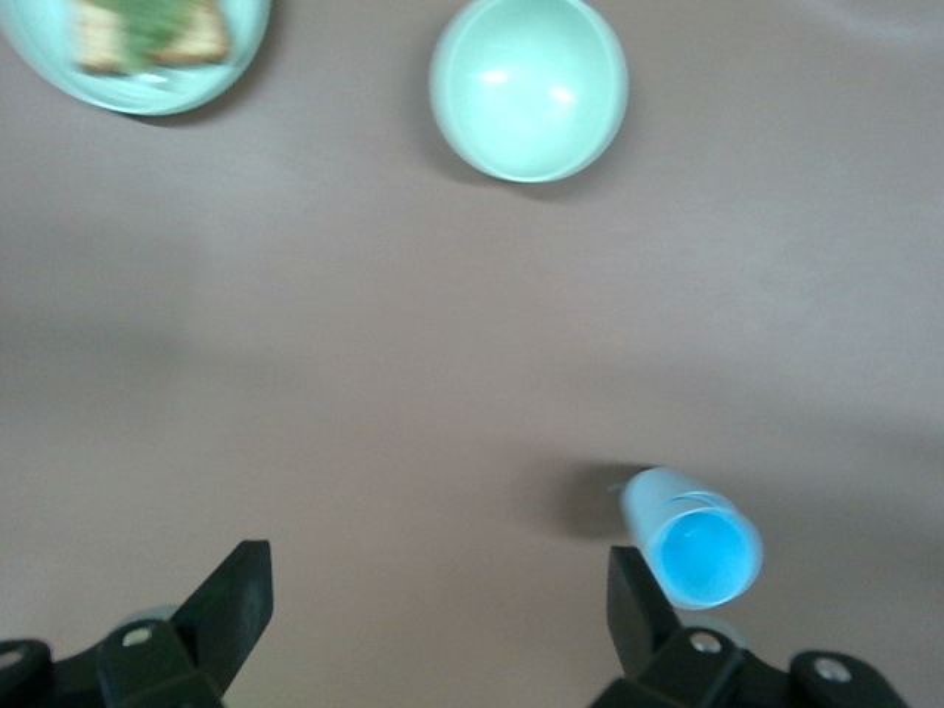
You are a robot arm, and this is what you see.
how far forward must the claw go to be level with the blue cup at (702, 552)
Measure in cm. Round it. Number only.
28
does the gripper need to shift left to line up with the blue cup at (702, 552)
No.
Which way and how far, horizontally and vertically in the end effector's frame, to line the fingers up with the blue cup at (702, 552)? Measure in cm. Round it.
right: 19 and down: 12
